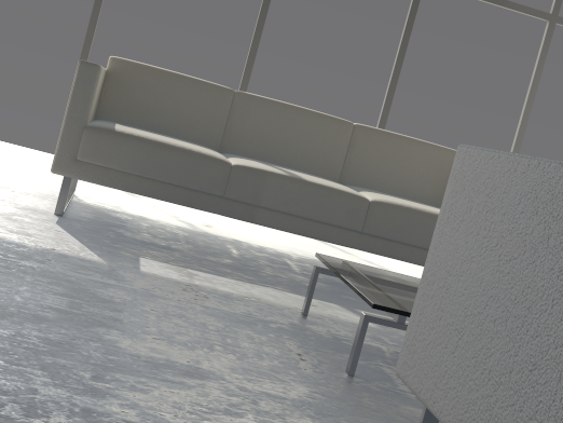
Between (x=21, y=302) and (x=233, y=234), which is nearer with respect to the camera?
(x=21, y=302)

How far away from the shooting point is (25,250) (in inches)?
110

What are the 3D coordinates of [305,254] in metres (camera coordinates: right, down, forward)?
(0.11, 0.20, 4.50)

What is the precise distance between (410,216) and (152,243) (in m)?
1.03

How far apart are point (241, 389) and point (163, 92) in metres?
2.43

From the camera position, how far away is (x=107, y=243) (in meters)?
3.30

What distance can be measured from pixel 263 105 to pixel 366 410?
2.40 m

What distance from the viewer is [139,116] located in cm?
419

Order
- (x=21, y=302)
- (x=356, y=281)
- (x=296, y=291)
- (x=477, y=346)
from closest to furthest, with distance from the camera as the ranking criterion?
(x=477, y=346) < (x=21, y=302) < (x=356, y=281) < (x=296, y=291)

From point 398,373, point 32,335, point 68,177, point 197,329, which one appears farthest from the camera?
point 68,177

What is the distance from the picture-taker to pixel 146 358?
200cm

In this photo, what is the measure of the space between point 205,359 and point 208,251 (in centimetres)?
163

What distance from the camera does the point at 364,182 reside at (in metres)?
4.39

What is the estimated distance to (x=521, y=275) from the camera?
1.34 meters

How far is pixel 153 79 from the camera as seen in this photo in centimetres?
418

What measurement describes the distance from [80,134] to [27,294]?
140cm

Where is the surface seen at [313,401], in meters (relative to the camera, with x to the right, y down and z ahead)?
(0.07, 0.40, 2.02)

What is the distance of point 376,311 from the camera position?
341cm

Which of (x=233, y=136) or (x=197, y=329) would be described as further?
(x=233, y=136)

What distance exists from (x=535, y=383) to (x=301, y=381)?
0.99 metres

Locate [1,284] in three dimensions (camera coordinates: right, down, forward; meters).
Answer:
(-0.67, 0.17, 2.30)

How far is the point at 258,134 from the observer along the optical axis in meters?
4.28

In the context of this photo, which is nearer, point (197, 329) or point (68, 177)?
point (197, 329)
